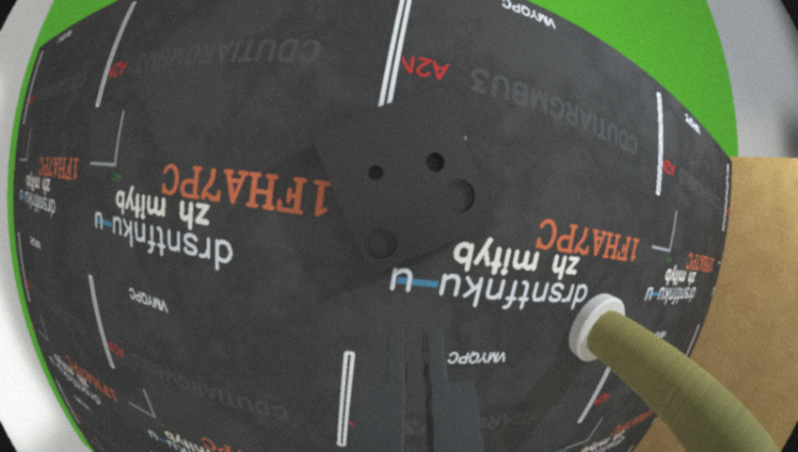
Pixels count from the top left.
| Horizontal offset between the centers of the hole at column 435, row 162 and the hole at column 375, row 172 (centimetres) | 4.6 |
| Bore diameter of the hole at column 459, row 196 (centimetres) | 2.6 |
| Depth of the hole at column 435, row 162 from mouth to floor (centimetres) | 1.9 |
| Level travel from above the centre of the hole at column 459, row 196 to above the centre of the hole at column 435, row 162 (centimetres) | 3.2 |
